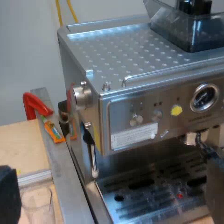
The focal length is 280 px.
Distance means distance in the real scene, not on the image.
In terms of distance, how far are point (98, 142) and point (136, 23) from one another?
0.822ft

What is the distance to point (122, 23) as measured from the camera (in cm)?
52.2

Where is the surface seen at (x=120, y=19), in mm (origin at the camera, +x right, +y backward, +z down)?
(16, -542, -174)

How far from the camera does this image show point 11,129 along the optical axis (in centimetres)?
80.0

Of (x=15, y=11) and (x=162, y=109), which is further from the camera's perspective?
(x=15, y=11)

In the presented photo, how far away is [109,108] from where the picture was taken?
1.127ft

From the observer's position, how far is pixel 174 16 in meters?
0.429

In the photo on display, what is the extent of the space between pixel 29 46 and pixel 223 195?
120.8cm

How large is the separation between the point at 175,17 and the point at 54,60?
918 mm

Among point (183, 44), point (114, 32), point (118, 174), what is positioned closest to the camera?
point (183, 44)

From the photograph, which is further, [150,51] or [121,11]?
[121,11]

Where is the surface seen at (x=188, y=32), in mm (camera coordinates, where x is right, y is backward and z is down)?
(108, -409, -112)

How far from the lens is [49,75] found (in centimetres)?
130.0

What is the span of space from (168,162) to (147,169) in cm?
5.1

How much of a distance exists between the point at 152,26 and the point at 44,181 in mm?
393

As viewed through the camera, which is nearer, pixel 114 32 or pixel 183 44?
pixel 183 44

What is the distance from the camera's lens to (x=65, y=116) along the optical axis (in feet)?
2.426

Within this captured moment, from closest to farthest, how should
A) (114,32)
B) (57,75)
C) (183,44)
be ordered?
(183,44) < (114,32) < (57,75)

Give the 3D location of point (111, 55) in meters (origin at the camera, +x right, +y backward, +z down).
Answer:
(0.000, -0.421, -0.084)

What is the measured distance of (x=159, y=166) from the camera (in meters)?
0.599

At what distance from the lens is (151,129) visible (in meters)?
0.389

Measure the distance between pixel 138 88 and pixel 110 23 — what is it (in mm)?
228

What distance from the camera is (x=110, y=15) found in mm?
1268
